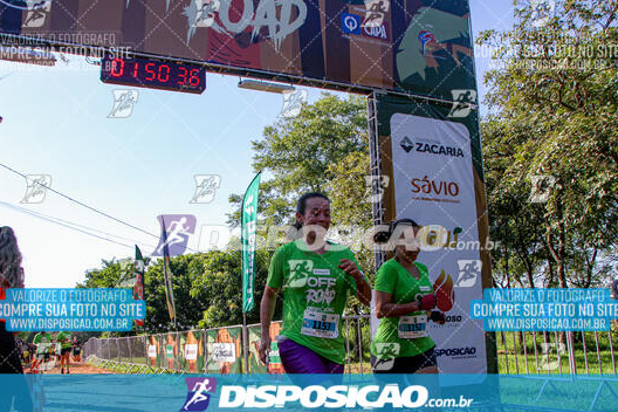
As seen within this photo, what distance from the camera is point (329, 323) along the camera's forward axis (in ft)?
11.0

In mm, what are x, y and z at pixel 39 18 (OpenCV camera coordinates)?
(-3062, -2132, 5611)

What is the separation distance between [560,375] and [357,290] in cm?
486

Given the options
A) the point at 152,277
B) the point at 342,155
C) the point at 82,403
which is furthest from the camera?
the point at 152,277

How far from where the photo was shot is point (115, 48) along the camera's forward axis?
5.88 metres

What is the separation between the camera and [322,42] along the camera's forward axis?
22.4 ft

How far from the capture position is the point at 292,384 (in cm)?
344

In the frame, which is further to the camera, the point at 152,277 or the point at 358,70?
the point at 152,277

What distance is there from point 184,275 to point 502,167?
4272 cm

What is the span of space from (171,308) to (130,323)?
1.82 metres

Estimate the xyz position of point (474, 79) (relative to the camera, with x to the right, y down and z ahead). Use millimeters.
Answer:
(2645, -2027, 7906)

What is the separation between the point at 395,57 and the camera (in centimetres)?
729

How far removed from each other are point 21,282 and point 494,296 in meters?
6.01

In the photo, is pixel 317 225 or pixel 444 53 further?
pixel 444 53

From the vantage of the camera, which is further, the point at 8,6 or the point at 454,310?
the point at 454,310

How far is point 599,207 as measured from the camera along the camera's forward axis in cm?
1167

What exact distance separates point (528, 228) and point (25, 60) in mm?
17223

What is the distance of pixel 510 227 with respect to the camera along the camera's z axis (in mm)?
18391

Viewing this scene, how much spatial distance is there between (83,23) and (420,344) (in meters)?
5.15

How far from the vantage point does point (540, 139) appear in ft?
42.4

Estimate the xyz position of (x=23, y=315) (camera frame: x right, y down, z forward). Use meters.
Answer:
(-2.79, 1.07, 4.83)

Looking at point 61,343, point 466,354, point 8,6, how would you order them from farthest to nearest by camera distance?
point 61,343 → point 466,354 → point 8,6

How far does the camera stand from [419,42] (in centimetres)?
754
